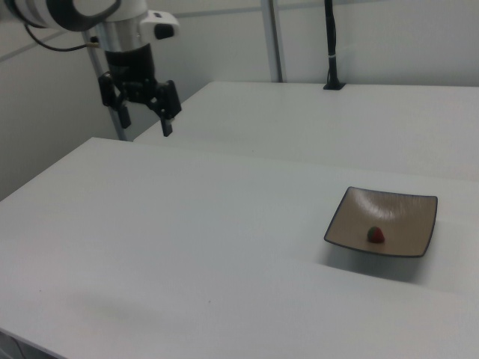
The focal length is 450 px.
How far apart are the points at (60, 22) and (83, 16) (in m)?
0.031
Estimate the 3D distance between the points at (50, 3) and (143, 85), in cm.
21.6
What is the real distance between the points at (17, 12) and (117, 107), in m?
0.237
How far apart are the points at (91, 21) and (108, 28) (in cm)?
6.7
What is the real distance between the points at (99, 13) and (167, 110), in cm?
20.6
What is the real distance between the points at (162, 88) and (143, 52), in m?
0.064
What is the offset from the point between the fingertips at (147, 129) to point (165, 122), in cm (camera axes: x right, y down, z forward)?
4.0, -0.9, -4.1
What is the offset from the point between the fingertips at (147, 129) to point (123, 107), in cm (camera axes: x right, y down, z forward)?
-4.4, -4.1, -0.7
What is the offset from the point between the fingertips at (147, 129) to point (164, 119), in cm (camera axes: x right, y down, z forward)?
3.9, -1.3, -5.1
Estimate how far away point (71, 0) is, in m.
0.585
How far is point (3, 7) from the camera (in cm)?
63.5
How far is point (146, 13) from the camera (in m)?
0.714
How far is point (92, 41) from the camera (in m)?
0.722
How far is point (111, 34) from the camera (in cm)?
69.2
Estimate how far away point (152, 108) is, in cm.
78.6
